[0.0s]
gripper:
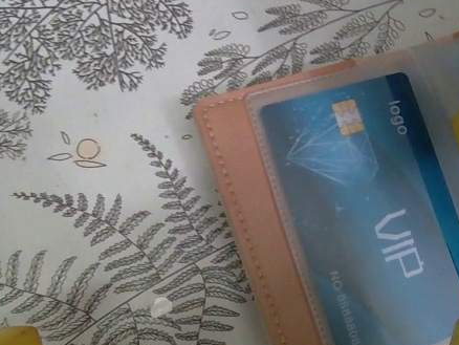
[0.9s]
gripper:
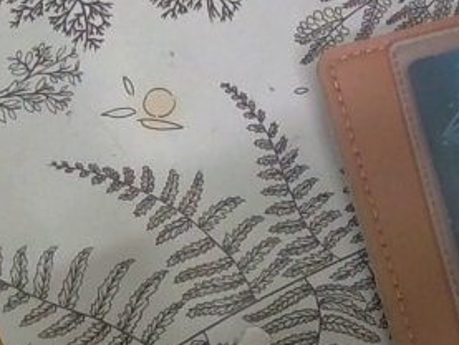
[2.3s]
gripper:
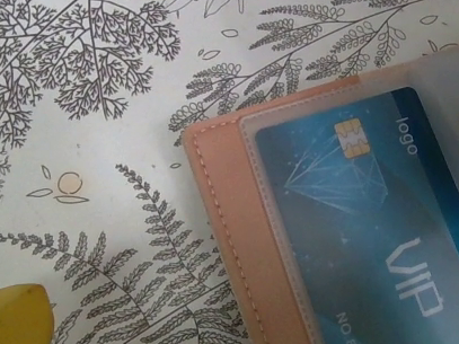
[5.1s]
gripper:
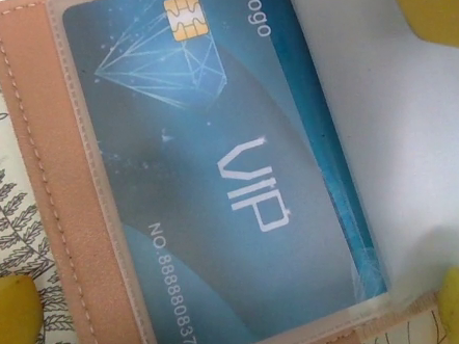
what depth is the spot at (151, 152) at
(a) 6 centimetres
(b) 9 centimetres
b

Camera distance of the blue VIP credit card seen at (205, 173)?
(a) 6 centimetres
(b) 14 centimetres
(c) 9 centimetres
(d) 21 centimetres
c

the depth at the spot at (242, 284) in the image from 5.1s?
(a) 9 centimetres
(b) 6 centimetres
a

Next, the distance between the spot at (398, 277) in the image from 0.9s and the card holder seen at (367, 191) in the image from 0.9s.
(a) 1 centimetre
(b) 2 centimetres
b

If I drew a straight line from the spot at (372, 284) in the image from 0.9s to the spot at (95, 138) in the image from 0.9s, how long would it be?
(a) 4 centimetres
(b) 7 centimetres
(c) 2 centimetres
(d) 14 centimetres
b

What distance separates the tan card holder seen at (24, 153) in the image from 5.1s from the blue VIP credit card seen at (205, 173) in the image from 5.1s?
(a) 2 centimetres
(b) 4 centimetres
b

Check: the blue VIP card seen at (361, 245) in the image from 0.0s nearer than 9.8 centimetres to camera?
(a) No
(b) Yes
a

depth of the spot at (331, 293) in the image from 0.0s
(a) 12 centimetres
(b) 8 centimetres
a

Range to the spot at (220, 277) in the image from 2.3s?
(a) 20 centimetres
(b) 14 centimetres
b

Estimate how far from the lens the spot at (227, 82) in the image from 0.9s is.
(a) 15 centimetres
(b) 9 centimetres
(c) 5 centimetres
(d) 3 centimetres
a

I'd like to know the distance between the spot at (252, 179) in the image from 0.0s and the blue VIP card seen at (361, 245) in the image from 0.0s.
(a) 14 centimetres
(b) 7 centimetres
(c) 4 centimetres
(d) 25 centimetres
c

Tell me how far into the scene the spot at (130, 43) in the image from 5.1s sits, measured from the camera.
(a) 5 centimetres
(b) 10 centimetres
b

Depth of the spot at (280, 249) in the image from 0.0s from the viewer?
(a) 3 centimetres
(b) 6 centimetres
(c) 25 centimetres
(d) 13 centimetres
d

